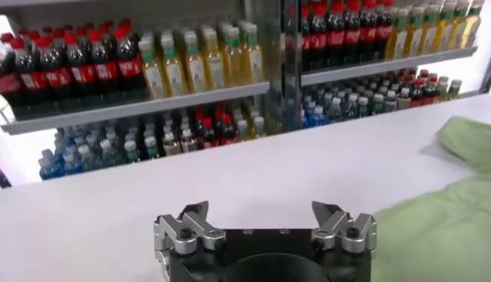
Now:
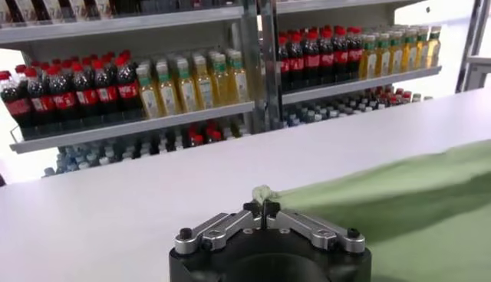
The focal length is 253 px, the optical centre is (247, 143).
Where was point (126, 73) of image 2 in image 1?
[127, 47]
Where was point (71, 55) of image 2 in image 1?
[64, 23]
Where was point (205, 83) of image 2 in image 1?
[216, 61]
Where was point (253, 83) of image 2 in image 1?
[268, 61]
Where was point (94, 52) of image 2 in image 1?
[90, 20]
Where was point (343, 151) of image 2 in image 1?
[394, 163]
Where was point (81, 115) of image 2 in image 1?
[78, 94]
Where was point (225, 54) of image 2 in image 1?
[239, 27]
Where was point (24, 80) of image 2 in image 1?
[11, 52]
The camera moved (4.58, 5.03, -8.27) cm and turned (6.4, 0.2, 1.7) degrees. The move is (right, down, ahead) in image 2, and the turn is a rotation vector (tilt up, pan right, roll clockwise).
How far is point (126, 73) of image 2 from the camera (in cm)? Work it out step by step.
In image 1: (127, 47)
Lens distortion: small
With the camera's turn undone = (127, 47) rotated by (-6.4, -0.2, -1.7) degrees = (128, 81)
Shift in y = 81 - 73 = 8 px, too small to triangulate
Depth ~ 91.8 cm
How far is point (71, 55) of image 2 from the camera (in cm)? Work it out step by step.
In image 1: (64, 23)
Lens distortion: small
With the camera's turn undone = (64, 23) rotated by (-6.4, -0.2, -1.7) degrees = (68, 61)
Shift in y = 61 - 55 = 6 px, too small to triangulate
Depth ~ 112.6 cm
